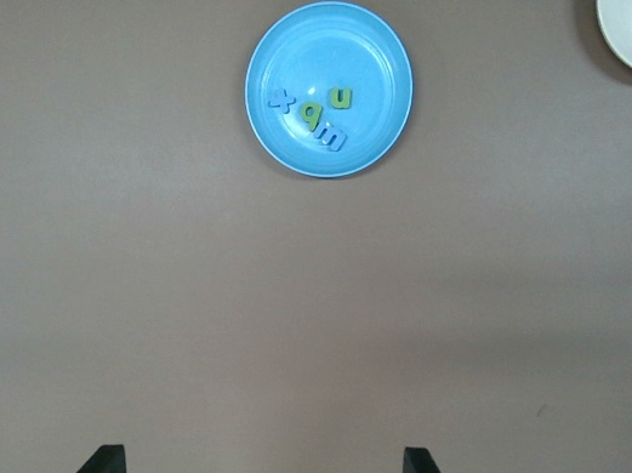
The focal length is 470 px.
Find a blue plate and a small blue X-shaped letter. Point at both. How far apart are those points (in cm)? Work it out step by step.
Blue plate: at (329, 49), depth ≈ 56.5 cm
Small blue X-shaped letter: at (280, 100), depth ≈ 58.0 cm
Offset across the image ≈ 8.1 cm
Depth offset = 58.0 − 56.5 = 1.5 cm
Total distance = √(offset across the image² + depth offset²) = √(8.1² + 1.5²) = 8.2 cm
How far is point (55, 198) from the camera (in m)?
0.630
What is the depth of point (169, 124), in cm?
60.3
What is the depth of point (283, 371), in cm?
65.3
